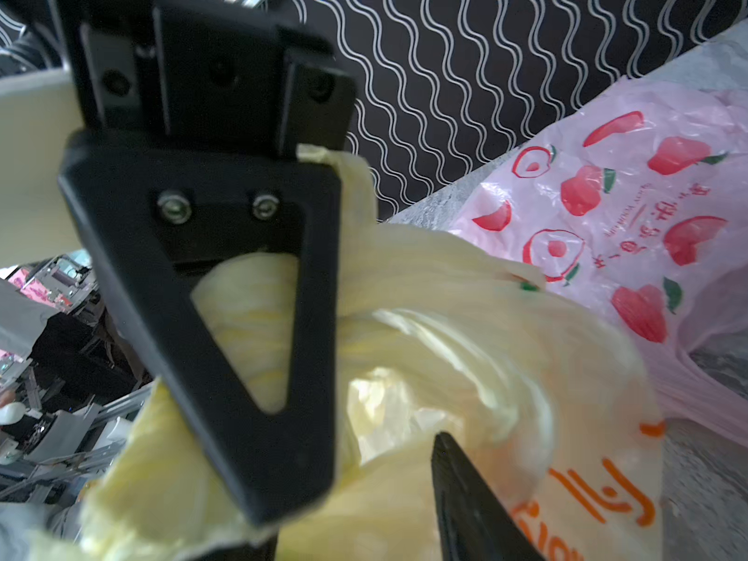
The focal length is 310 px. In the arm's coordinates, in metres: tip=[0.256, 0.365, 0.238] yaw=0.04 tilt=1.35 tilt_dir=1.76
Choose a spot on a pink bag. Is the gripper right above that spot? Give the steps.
Pink bag: pixel (658, 199)
Going straight down, the gripper lands at: (361, 454)
Gap right in the picture: about 0.221 m
Gap up in the picture: about 0.246 m
Picture right, in the arm's axes = (cos(yaw), sin(yaw)) = (cos(0.04), sin(0.04)) = (0.999, 0.040)
Picture up, in the arm's axes = (-sin(yaw), cos(yaw)) = (-0.040, 0.999)
Move = gap right * picture right + gap up * picture up = 0.221 * (0.999, 0.040) + 0.246 * (-0.040, 0.999) = (0.211, 0.255) m
Goal = tip + move = (0.256, 0.365) + (0.211, 0.255) = (0.467, 0.620) m
Length of the move = sqrt(0.211^2 + 0.255^2) = 0.331 m
Lined up (within 0.02 m)? 0.331 >= 0.02, so no
